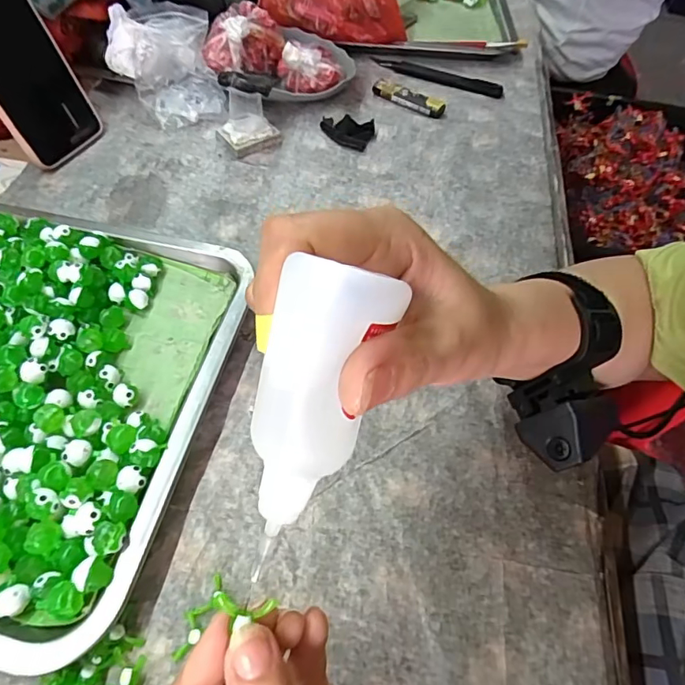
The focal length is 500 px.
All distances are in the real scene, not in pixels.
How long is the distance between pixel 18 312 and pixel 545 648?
35.3 centimetres

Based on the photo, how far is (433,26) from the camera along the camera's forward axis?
24.42 inches

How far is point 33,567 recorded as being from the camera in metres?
0.248

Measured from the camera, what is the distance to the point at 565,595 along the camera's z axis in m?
0.269

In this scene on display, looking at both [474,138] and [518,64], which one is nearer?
[474,138]

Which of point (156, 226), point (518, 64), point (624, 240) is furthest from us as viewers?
point (624, 240)

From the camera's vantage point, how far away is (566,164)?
832 millimetres

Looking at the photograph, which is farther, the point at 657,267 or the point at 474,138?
the point at 474,138

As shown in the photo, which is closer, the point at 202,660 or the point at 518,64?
the point at 202,660

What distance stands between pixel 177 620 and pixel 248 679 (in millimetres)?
110

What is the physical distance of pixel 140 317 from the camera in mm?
349

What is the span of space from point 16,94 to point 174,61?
0.177 metres

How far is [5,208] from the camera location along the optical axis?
37.2 cm

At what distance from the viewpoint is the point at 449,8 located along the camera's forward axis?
25.38 inches

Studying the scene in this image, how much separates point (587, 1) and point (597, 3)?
1.6 cm

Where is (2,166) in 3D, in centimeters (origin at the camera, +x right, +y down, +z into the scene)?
(-30.1, -15.6, 43.2)

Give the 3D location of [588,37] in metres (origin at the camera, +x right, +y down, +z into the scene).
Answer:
(0.459, -0.571, 0.923)

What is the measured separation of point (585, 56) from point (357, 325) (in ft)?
3.592

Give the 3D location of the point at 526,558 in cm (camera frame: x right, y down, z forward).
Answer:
(9.7, 11.4, 27.6)

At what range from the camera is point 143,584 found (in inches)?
10.31

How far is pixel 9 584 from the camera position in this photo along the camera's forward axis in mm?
241

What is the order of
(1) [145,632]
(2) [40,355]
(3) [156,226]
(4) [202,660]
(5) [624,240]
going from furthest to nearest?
(5) [624,240] → (3) [156,226] → (2) [40,355] → (1) [145,632] → (4) [202,660]

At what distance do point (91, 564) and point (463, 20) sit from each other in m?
0.719
